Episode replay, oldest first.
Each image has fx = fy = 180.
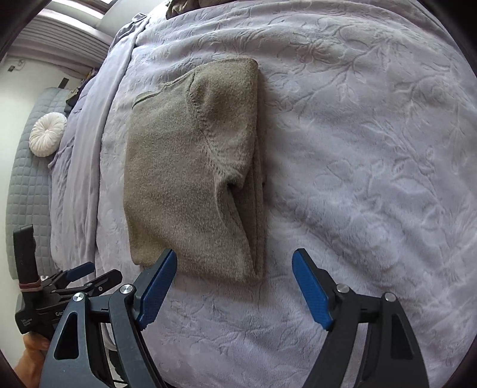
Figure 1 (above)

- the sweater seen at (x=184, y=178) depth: 0.185 m
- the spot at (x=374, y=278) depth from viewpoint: 0.107 m
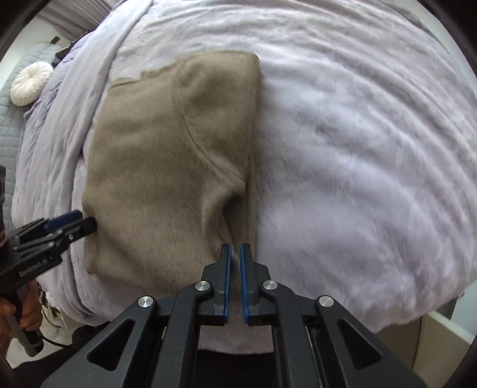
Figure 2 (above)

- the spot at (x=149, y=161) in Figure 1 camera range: 0.212 m
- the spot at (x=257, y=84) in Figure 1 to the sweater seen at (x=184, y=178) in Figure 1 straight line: 0.139 m
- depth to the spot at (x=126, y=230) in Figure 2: 0.153 m
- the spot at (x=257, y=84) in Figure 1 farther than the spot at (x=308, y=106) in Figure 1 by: 0.026 m
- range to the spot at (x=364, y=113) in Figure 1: 0.124 m
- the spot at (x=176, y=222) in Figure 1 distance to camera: 0.186 m
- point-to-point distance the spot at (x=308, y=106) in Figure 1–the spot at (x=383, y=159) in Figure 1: 0.090 m
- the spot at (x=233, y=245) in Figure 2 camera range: 0.143 m
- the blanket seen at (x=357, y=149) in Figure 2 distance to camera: 0.140 m
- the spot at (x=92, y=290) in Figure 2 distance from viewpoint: 0.203 m
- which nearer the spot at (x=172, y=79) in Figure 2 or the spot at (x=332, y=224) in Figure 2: the spot at (x=332, y=224) in Figure 2
